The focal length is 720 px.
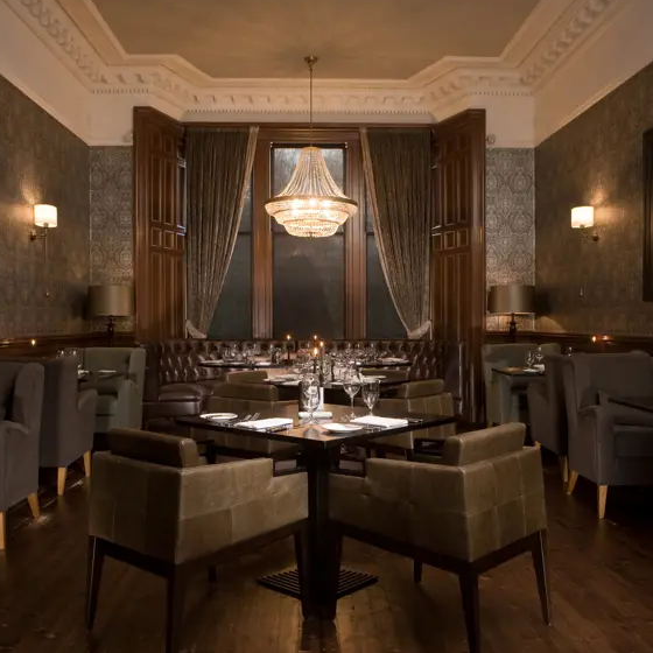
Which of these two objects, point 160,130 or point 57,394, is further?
point 160,130

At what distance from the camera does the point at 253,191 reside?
364 inches

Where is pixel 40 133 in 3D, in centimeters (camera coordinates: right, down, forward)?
(-275, -185, 689)

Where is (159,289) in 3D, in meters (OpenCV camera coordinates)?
(-2.04, -0.45, 8.77)

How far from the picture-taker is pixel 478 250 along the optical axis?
8493mm

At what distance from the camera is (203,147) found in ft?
29.7

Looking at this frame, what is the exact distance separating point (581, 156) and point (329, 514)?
5550 millimetres

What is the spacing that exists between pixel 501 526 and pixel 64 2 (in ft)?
20.4

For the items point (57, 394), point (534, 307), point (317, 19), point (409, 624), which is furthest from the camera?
point (534, 307)

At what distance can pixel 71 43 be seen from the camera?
7.29m

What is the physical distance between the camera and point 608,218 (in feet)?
21.9

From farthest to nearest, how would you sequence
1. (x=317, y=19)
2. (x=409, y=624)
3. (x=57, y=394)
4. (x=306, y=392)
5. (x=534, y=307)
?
(x=534, y=307) > (x=317, y=19) > (x=57, y=394) > (x=306, y=392) > (x=409, y=624)

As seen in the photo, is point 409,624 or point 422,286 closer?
point 409,624

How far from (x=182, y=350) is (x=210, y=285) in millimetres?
1056

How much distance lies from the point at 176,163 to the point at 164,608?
269 inches

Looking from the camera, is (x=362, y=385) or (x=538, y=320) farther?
(x=538, y=320)

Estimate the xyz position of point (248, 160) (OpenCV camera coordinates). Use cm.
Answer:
(-97, -209, 904)

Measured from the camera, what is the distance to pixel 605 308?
22.0ft

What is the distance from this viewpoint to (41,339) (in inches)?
267

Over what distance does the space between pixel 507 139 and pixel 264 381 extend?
4.94 metres

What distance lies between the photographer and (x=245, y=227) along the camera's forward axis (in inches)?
370

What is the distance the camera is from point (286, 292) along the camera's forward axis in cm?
943

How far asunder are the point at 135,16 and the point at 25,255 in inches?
102
